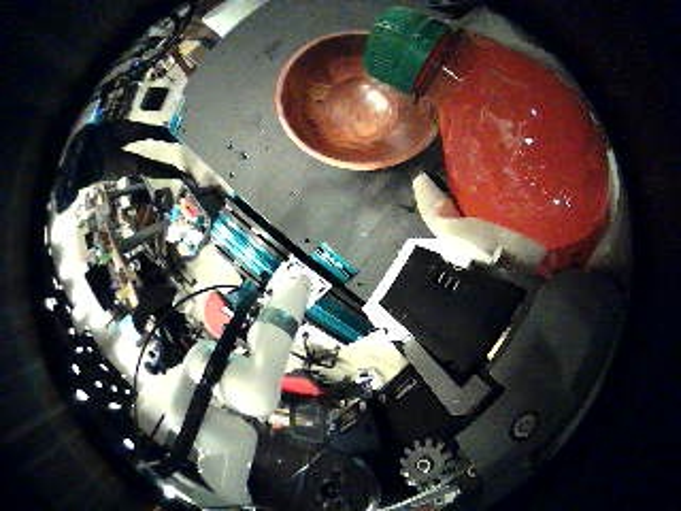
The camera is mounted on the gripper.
Operator: What's nearer the camera in this picture, the surface at 337,141 or the surface at 394,237?
Robot: surface at 337,141
Operator: Can you tell me which is farther away, the surface at 290,286 or the surface at 324,177?
Robot: surface at 290,286
Operator: Which of the surface at 258,237 and the surface at 211,252 is at the greater distance from the camera?
Robot: surface at 211,252
